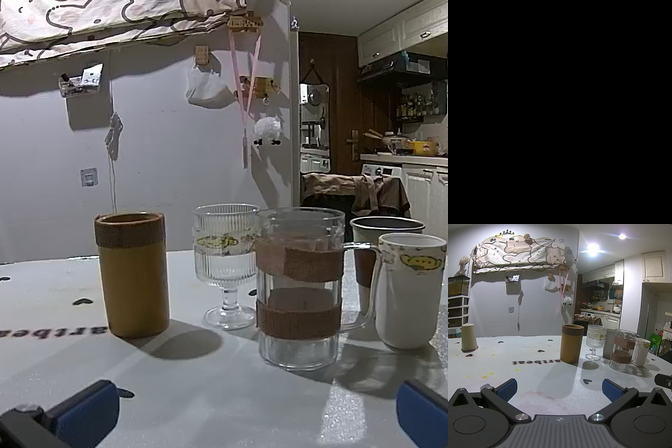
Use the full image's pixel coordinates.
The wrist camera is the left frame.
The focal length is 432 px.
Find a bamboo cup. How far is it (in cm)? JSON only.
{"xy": [132, 275], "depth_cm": 39.5}
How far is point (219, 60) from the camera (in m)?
1.19
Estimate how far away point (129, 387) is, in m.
0.32
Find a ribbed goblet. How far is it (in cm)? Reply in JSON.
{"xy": [228, 266], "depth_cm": 41.1}
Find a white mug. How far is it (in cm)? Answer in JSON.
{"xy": [410, 289], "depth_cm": 34.9}
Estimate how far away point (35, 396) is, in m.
0.30
